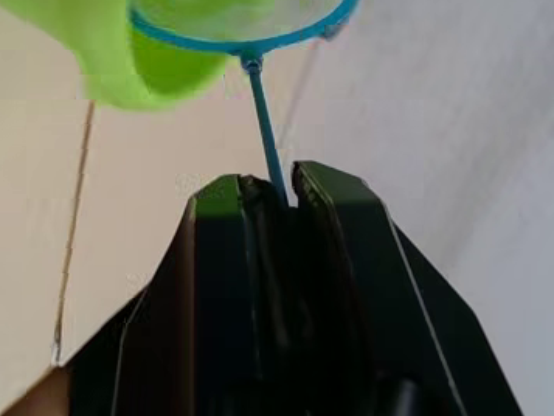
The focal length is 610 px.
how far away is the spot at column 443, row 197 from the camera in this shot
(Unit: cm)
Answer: Approx. 71.5 centimetres
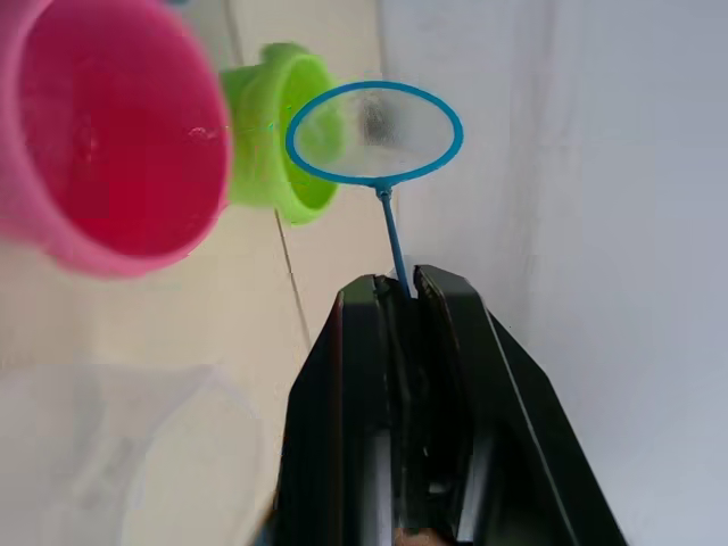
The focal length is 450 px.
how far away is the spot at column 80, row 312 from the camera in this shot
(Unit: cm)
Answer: Approx. 22.1 centimetres
